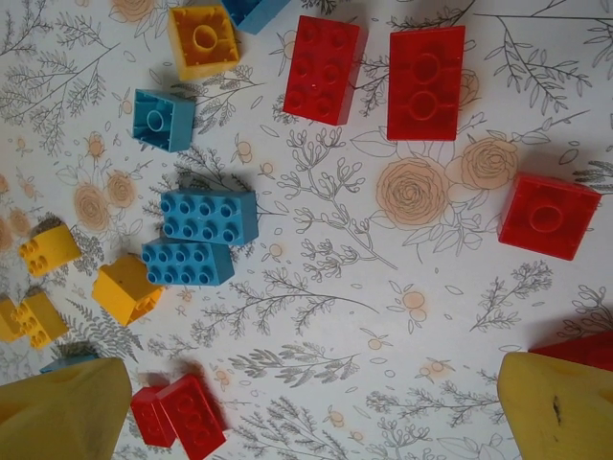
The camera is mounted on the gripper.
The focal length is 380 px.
1. Which side of the frame should the arm head for if it wants to avoid the red lego @ [424, 57]: left or right?
left
2. Rotate this picture by 180°. Which side is the red lego @ [424, 57] on relative to the blue lego @ [163, 115], right or left?
left
3. In a depth visualization where nearer surfaces are drawn brighter, which would appear darker, the yellow-orange lego @ [124, 291] or the red lego @ [424, 57]?
the yellow-orange lego
4. Suppose the blue lego @ [163, 115] gets nudged to the left in the picture; would it end up more centred?
no
5. Would turning the camera right swing it toward or away from the yellow-orange lego @ [124, 291]?
away from
6. If the screen darkens row by row starting at the top, which of the yellow-orange lego @ [124, 291] or the blue lego @ [163, 115] goes dark first?
the blue lego
